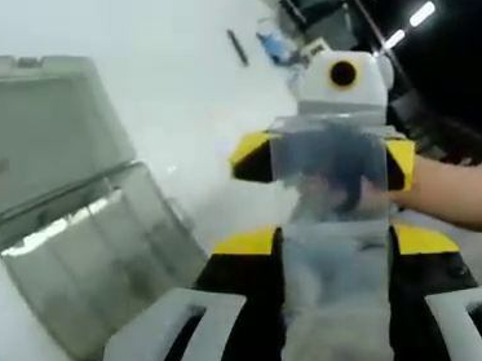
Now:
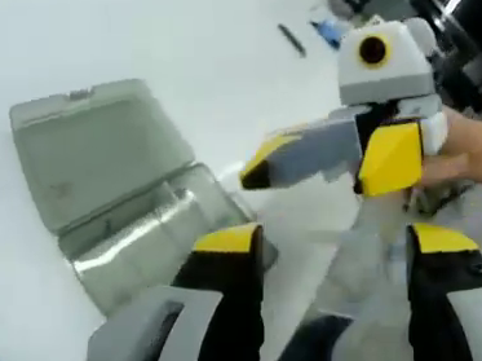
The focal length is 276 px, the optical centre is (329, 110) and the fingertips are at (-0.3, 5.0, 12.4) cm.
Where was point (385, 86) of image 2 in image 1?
[345, 108]
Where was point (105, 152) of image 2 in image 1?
[45, 132]
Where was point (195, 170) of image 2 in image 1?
[135, 168]
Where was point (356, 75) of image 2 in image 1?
[321, 93]
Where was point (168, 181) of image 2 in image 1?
[108, 177]
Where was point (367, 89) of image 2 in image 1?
[328, 108]
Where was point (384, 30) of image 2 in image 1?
[355, 57]
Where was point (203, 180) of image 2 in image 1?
[142, 180]
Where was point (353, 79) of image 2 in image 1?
[317, 96]
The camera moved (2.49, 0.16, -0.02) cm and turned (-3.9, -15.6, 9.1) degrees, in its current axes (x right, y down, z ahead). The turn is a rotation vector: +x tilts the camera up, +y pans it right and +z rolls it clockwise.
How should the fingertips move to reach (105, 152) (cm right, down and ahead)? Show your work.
Match in image 1: (45, 132)
Lens distortion: too large to triangulate
Depth ≈ 18.9 cm
Right of the camera ≈ -20.7 cm
Down from the camera ≈ 3.9 cm
Offset = (right, down, depth) − fingertips = (-20.7, 3.9, 18.9) − (-0.3, 5.0, 12.4) = (-20.4, -1.1, 6.5) cm
Between the fingers? no
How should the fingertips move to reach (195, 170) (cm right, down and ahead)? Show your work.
Match in image 1: (135, 168)
Lens distortion: too large to triangulate
Depth ≈ 23.1 cm
Right of the camera ≈ -12.5 cm
Down from the camera ≈ 5.6 cm
Offset = (right, down, depth) − fingertips = (-12.5, 5.6, 23.1) − (-0.3, 5.0, 12.4) = (-12.2, 0.6, 10.7) cm
Between the fingers? no
